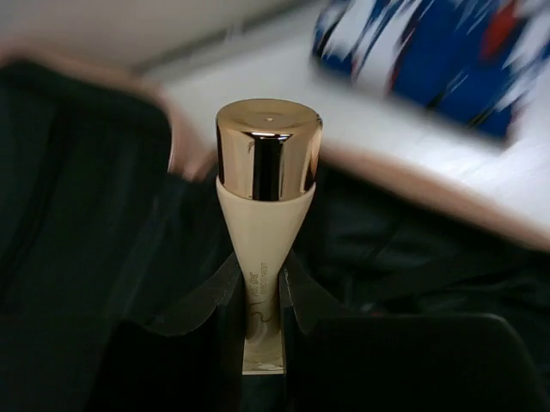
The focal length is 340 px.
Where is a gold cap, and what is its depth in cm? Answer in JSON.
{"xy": [268, 136], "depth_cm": 8.2}
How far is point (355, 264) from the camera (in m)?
0.346
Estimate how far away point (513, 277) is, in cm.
28.2
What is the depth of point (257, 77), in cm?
45.2
